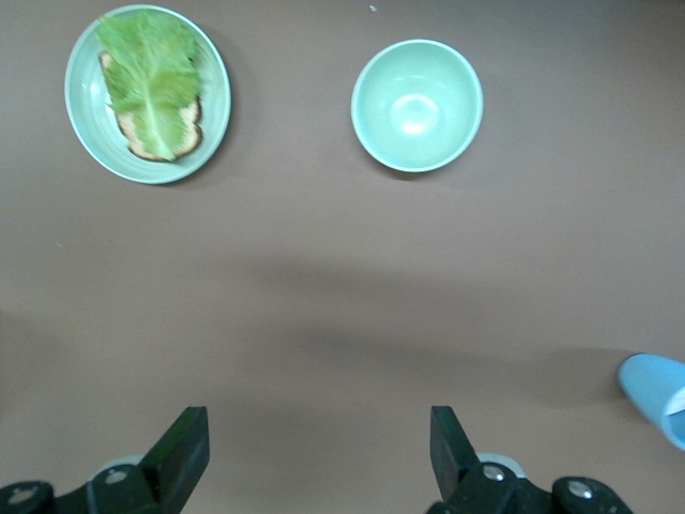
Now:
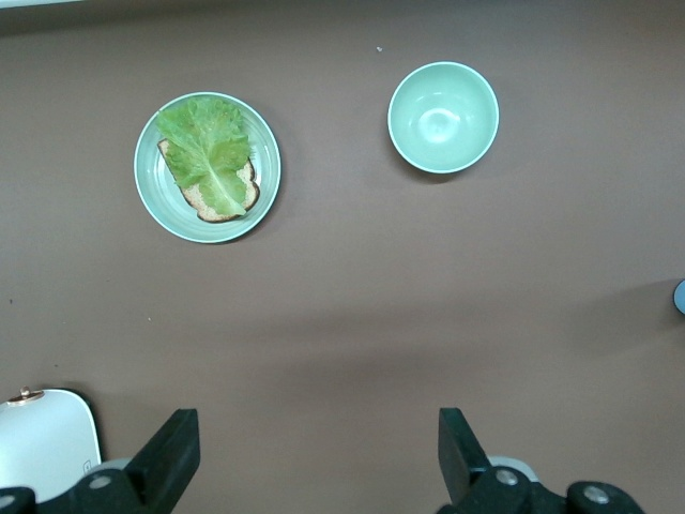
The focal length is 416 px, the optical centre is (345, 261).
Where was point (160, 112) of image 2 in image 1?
[105, 19]
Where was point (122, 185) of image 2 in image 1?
[55, 92]
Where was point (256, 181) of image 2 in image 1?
[201, 125]
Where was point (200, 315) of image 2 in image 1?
[113, 256]
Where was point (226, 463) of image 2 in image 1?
[109, 413]
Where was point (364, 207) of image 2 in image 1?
[312, 184]
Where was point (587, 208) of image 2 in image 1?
[554, 249]
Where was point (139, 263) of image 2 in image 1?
[59, 184]
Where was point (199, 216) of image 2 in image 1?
[130, 148]
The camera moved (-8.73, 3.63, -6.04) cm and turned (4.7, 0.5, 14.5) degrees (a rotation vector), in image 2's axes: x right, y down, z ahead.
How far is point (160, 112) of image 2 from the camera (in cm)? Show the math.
Same point in image 1: (105, 19)
Lens distortion: small
Corrected for the turn = (105, 19) rotated by (-4.7, -0.5, -14.5) degrees = (62, 126)
Shift in x = 62 − 160 = -98 px
Pixels from centre = 62 − 345 = -283 px
Depth = (focal length × move right − pixels from centre × move ahead) / shift = (416 × (-8.73) − (-283) × (-6.04)) / (-98) = (-3631.68 − 1709.32) / (-98) = -5341 / (-98) = 54.5 cm
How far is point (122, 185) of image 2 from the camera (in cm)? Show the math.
Same point in image 1: (55, 92)
Lens distortion: small
Corrected for the turn = (55, 92) rotated by (-4.7, -0.5, -14.5) degrees = (28, 205)
Shift in x = 28 − 122 = -94 px
Pixels from centre = 28 − 345 = -317 px
Depth = (focal length × move right − pixels from centre × move ahead) / shift = (416 × (-8.73) − (-317) × (-6.04)) / (-94) = (-3631.68 − 1914.68) / (-94) = -5546.36 / (-94) = 59.0 cm
